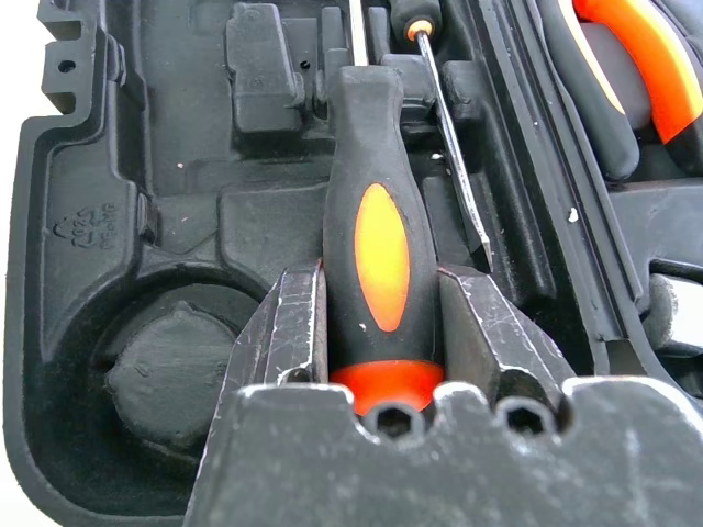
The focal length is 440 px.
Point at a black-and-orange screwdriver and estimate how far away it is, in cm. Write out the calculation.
Pixel: (379, 257)
Edge pixels: (325, 209), (422, 203)
Size in pixels = √((422 − 325)² + (209 − 203)²) = 97 px
Real size ≈ 2.1 cm
Depth = focal length × real size / size in pixels = 440 × 2.1 / 97 = 9.5 cm
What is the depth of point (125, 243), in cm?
10.9
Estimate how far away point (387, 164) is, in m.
0.096
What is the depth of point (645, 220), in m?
0.126
